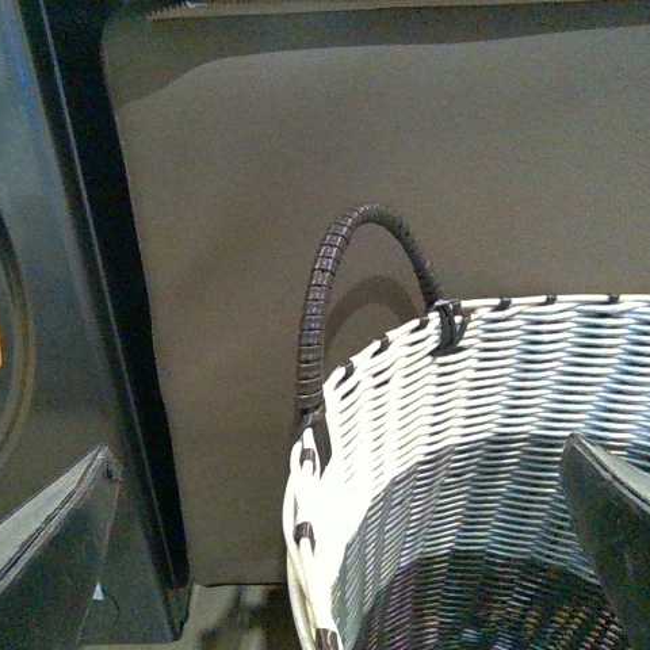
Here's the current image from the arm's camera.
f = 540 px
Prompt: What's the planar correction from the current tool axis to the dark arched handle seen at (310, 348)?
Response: Right by 0.004 m, then down by 0.050 m

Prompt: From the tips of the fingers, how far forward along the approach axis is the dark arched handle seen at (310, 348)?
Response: 0.117 m

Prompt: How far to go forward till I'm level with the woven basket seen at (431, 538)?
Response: 0.206 m

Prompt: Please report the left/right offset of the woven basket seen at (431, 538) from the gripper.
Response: Right by 0.108 m

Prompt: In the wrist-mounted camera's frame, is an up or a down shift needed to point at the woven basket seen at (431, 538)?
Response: Down

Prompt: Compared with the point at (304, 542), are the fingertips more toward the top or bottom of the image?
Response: Top

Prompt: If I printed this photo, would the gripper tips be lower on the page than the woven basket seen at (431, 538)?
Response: No

